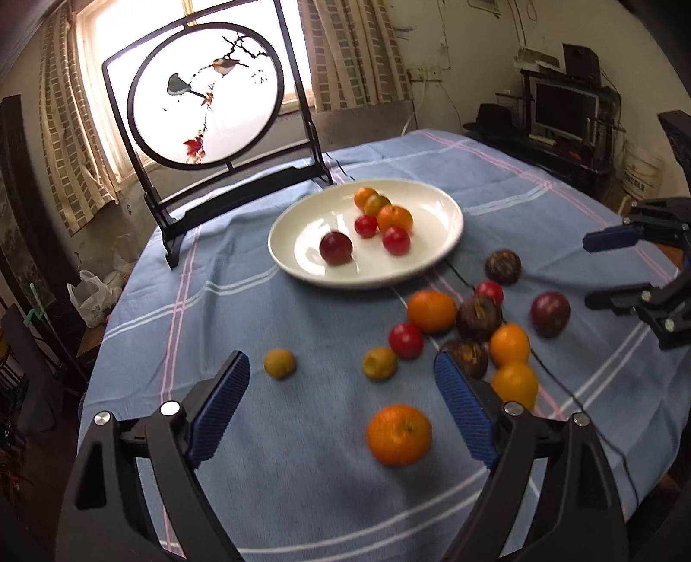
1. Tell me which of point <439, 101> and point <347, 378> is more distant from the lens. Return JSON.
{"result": "point <439, 101>"}
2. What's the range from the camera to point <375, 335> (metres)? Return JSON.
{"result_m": 0.238}
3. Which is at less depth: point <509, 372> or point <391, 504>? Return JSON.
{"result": "point <391, 504>"}
